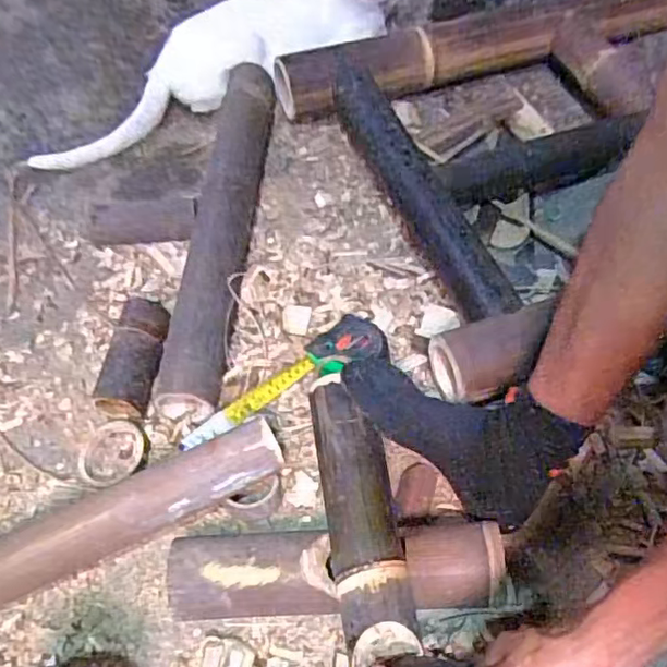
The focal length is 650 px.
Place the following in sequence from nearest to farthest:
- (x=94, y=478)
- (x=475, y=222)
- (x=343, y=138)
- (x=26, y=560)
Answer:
(x=26, y=560)
(x=94, y=478)
(x=475, y=222)
(x=343, y=138)

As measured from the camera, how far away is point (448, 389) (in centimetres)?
66.6

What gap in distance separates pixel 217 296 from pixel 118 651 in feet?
1.309

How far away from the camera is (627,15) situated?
3.289 feet

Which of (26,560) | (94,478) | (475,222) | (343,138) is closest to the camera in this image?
(26,560)

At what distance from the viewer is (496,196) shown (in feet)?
2.859

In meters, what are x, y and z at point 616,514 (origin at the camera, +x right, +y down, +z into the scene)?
(0.295, 0.189, 0.625)

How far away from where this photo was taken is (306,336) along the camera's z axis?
2.580 feet

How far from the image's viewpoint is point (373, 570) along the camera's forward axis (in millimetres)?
519

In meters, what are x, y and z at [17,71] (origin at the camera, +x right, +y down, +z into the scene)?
(-0.455, -0.368, 1.102)

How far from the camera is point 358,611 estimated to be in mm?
505

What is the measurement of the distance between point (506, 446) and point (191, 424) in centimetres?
33.6

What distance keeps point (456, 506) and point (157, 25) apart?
89.5 centimetres

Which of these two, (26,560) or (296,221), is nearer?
(26,560)

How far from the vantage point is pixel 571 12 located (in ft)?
3.224

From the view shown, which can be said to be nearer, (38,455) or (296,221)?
(38,455)

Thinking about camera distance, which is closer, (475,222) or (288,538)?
(288,538)

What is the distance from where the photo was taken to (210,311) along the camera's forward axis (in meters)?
0.778

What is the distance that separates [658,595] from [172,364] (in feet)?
1.688

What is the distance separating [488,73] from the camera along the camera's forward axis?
102.2 centimetres

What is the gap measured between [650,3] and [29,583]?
43.23 inches

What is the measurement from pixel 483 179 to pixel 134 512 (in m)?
0.598

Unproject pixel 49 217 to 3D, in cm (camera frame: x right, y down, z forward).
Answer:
(-35.8, -13.5, 92.3)
